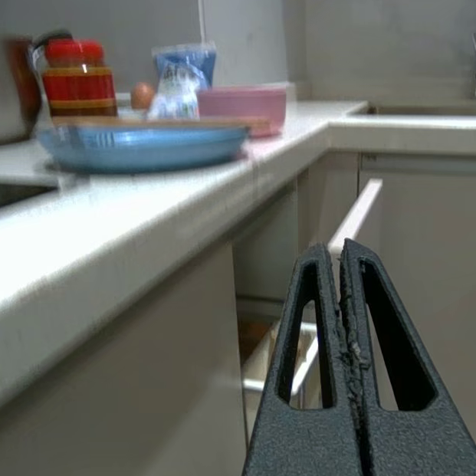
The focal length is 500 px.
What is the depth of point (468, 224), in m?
0.771
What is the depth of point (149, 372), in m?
0.365
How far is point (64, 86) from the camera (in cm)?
60.9
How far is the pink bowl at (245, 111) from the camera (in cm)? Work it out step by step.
Physical size ≈ 10.3 cm
Edges: (200, 111), (285, 111)
Size in pixels = 285 - 200 = 85 px
Distance = focal length × physical size / size in pixels = 500 × 10.3 / 85 = 60.6 cm
